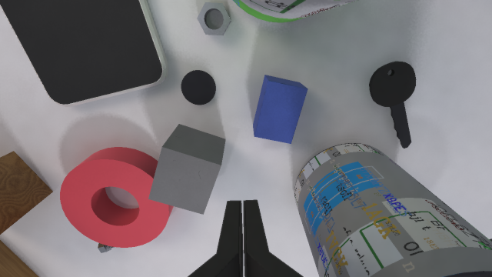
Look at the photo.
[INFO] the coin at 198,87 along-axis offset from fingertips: 70 mm
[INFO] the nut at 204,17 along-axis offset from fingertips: 62 mm
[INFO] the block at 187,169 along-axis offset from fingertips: 34 mm
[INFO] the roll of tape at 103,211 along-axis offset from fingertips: 62 mm
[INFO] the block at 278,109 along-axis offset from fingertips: 50 mm
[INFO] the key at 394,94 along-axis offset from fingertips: 68 mm
